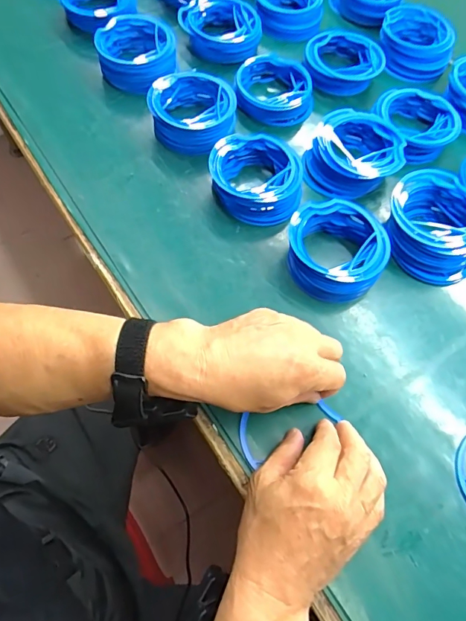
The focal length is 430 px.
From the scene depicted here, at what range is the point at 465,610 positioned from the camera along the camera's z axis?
32.3cm

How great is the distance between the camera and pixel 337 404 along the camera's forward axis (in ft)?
1.269

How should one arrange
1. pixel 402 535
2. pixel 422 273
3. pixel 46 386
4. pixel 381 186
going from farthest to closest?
1. pixel 381 186
2. pixel 422 273
3. pixel 402 535
4. pixel 46 386

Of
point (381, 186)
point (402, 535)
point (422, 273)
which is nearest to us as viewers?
point (402, 535)

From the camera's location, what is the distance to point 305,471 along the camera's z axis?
0.303 meters

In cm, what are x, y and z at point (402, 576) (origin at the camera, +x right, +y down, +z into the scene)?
(13.4, 21.1, 33.1)

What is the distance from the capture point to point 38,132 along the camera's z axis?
51.2 cm

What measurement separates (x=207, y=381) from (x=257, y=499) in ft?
0.311

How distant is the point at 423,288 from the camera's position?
45.4 centimetres

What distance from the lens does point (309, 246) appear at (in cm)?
48.2

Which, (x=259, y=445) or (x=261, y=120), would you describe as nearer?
(x=259, y=445)

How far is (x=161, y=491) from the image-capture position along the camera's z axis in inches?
41.98

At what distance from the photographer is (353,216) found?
0.454 m

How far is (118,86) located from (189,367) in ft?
1.406

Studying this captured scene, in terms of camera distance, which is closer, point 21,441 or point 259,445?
point 259,445

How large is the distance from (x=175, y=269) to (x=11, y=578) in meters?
0.288

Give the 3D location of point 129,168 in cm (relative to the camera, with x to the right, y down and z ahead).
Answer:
(-11.9, -16.2, 49.3)

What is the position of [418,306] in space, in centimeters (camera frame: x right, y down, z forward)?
(19.4, -0.4, 44.5)

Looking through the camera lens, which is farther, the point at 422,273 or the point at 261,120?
the point at 261,120

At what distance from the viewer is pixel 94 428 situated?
57.2cm

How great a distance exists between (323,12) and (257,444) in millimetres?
626

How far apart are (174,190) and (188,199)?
0.75 inches

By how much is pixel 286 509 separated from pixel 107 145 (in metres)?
0.440
